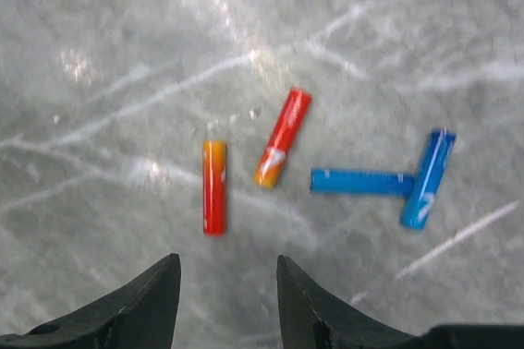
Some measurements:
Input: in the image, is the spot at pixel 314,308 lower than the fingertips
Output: Yes.
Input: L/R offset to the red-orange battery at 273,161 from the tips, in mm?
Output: Right by 19 mm.
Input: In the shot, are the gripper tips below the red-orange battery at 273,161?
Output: Yes.
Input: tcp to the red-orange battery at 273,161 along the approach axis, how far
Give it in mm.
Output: Approx. 39 mm.
